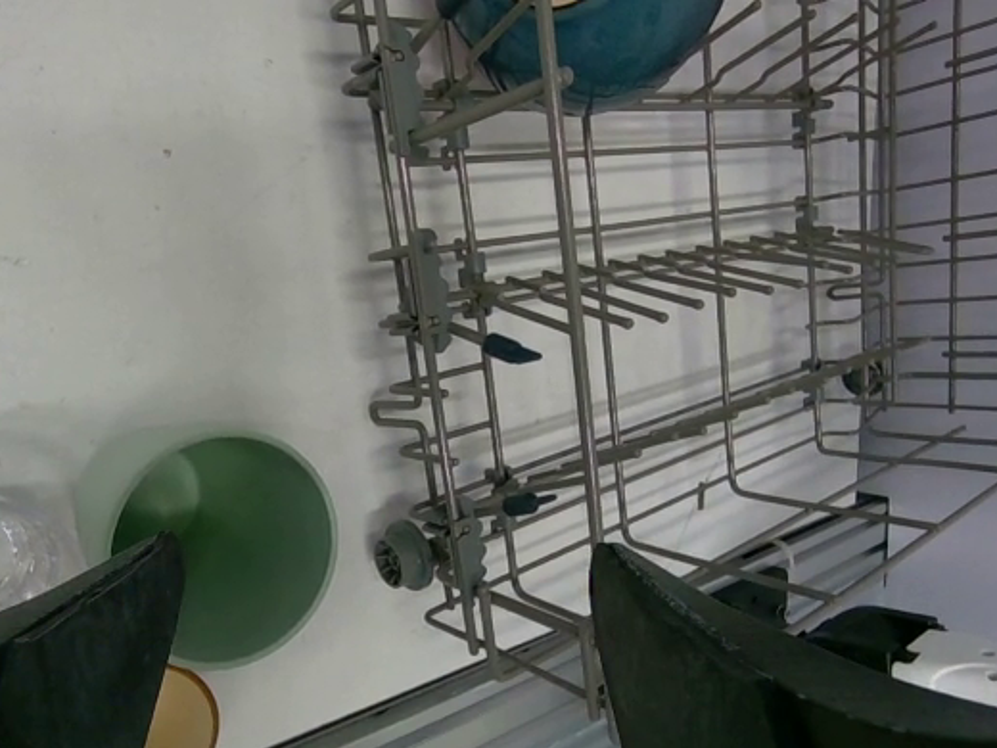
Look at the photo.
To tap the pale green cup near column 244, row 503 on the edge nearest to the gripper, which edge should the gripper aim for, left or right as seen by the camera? Right
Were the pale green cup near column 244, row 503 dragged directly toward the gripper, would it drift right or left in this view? Right
